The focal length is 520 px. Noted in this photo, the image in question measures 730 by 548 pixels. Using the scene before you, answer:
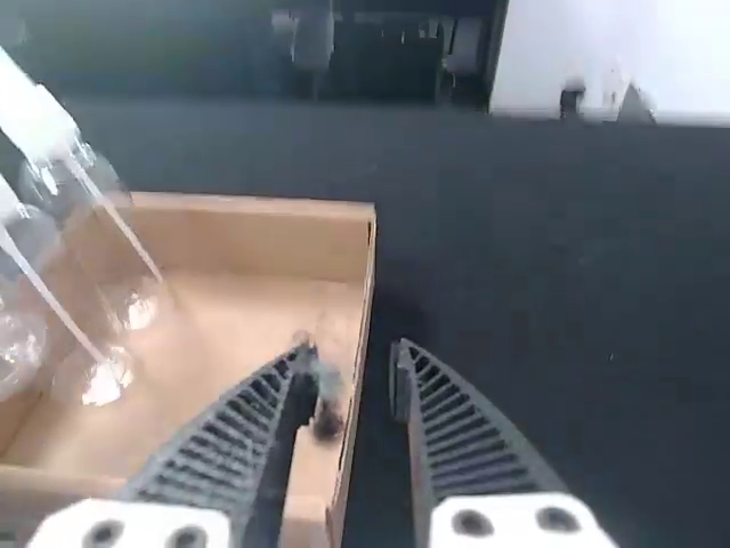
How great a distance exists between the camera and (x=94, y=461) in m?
0.209

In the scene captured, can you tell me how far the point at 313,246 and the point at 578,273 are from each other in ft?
0.462

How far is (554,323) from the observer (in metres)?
0.253

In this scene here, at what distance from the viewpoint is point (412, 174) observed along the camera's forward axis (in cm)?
33.7

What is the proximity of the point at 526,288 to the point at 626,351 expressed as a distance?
0.054m

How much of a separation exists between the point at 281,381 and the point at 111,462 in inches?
5.29

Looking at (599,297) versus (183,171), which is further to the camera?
(183,171)

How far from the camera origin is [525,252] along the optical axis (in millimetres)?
284

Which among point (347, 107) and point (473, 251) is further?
point (347, 107)

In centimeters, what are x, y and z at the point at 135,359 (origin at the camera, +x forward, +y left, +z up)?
(26.2, 11.3, -4.6)

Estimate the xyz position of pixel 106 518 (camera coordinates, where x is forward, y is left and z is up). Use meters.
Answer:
(0.076, 0.037, -0.036)

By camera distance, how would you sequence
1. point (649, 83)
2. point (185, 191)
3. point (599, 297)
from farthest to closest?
point (649, 83)
point (185, 191)
point (599, 297)

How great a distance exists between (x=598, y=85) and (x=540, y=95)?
0.319m

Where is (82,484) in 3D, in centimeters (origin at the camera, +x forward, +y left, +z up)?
(15.7, 8.3, -6.5)

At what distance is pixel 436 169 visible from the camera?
0.340m

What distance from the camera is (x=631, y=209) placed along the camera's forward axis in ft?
0.993

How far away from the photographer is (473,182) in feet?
1.076

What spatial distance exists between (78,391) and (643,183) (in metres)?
0.334

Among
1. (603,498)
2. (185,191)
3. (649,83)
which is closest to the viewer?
(603,498)

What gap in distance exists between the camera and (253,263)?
0.290m

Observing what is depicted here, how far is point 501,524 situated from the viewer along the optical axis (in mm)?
76

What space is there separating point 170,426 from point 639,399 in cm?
20.1

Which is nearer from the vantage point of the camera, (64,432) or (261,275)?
(64,432)
